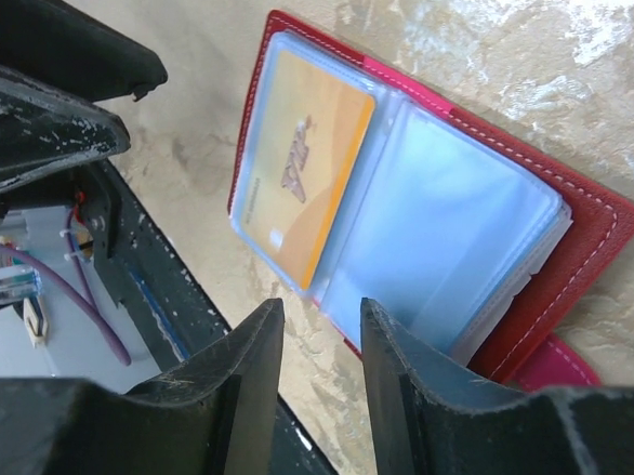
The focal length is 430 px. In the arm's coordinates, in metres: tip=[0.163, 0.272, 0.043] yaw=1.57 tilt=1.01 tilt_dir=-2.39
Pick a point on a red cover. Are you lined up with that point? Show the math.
Red cover: at (604, 218)
Where the gripper would land, going straight down: (358, 296)
Error right in the picture ≈ 0.076 m
Error up in the picture ≈ 0.037 m
Picture right, in the arm's axes = (cos(yaw), sin(yaw)) = (cos(1.57), sin(1.57)) = (0.001, 1.000)
Picture up, in the arm's axes = (-sin(yaw), cos(yaw)) = (-1.000, 0.001)
Move = error right × picture right + error up × picture up = 0.076 × (0.001, 1.000) + 0.037 × (-1.000, 0.001) = (-0.037, 0.076) m
Goal = tip + move = (0.163, 0.272) + (-0.037, 0.076) = (0.126, 0.348) m
Length of the move = √((-0.037)² + 0.076²) = 0.085 m
Lined up (within 0.02 m)? 0.085 ≥ 0.02, so no
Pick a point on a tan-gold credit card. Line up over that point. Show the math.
Tan-gold credit card: at (316, 119)
Where the gripper would land, going straight down: (358, 296)
Error right in the picture ≈ -0.020 m
Error up in the picture ≈ 0.066 m
Picture right, in the arm's axes = (cos(yaw), sin(yaw)) = (cos(1.57), sin(1.57)) = (0.001, 1.000)
Picture up, in the arm's axes = (-sin(yaw), cos(yaw)) = (-1.000, 0.001)
Move = error right × picture right + error up × picture up = -0.020 × (0.001, 1.000) + 0.066 × (-1.000, 0.001) = (-0.066, -0.020) m
Goal = tip + move = (0.163, 0.272) + (-0.066, -0.020) = (0.097, 0.252) m
Length of the move = √((-0.066)² + (-0.020)²) = 0.069 m
Lined up before the move (within 0.02 m)? 0.069 ≥ 0.02, so no
